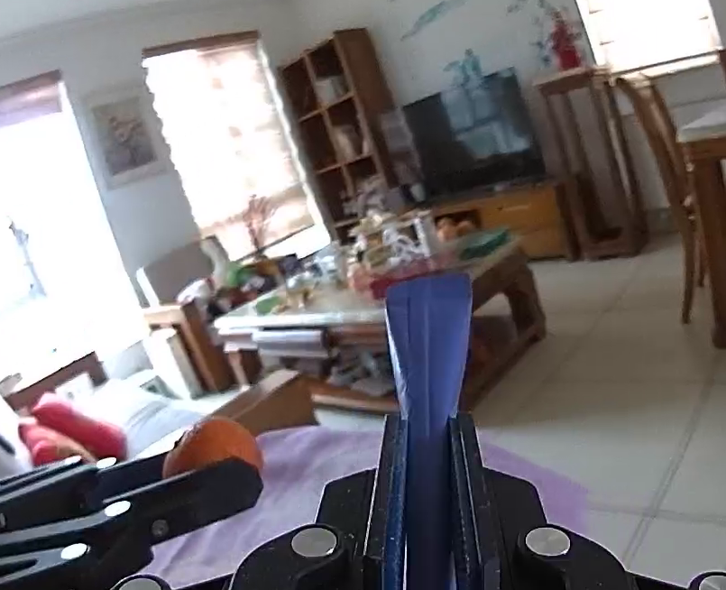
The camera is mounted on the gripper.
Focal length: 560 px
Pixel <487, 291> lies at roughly 2.15 metres from the camera.
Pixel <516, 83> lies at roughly 3.30 metres from the camera.
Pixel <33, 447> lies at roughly 1.22 metres from the camera.
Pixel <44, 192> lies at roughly 3.26 metres from the camera.
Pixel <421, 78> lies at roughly 4.08 metres from the camera.
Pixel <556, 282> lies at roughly 3.01 metres from the camera.
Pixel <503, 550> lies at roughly 0.08 metres from the camera.
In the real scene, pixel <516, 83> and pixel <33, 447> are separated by 3.25 metres, point to point.
